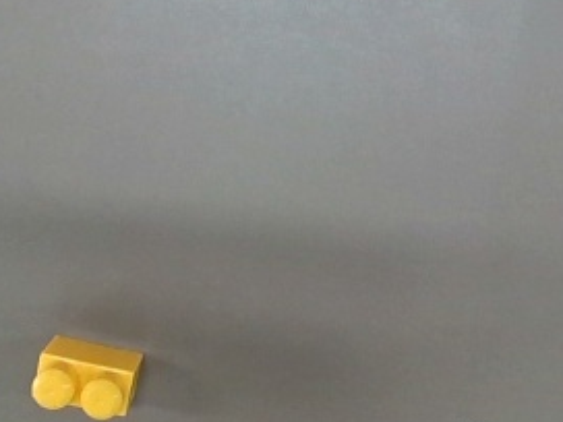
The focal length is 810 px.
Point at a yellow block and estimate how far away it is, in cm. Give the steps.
Position in the image: (83, 373)
Edge pixels: (38, 368), (133, 389)
Apparent size = sqrt((133 - 38)**2 + (389 - 368)**2) = 97 px
True size ~ 6.2 cm
Distance = focal length * true size / apparent size = 810 * 6.2 / 97 = 51.8 cm
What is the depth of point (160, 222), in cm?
55.3
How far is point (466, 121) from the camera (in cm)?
55.2
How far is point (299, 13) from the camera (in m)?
0.544
